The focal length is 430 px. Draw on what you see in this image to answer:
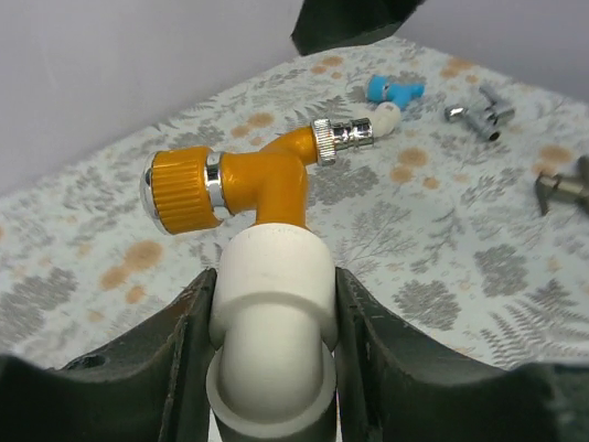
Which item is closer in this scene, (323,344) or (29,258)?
(323,344)

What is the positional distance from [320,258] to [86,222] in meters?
0.494

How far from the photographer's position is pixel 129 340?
8.7cm

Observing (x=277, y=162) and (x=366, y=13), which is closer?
(x=277, y=162)

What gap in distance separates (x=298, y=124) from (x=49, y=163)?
0.368m

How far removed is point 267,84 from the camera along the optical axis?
2.447ft

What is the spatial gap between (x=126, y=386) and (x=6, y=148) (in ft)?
2.071

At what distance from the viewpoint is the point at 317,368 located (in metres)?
0.109

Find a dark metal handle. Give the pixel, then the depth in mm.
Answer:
[575,186], 490 mm

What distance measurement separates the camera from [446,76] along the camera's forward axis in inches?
28.51

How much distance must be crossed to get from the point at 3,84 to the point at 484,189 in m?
0.609

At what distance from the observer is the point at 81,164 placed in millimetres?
624

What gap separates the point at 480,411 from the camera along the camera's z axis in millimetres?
47

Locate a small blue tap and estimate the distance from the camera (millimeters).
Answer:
(393,92), 651 millimeters

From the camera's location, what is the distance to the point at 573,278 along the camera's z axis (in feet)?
1.429

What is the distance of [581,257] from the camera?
0.452 meters

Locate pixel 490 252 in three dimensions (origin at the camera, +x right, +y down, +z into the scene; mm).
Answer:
(209, 34, 465)

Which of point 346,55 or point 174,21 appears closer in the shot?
point 174,21

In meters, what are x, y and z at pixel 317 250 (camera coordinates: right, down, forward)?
(0.007, 0.009, 0.129)

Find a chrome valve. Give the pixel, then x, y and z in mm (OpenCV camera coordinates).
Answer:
[481, 112], at (262, -152, 611)
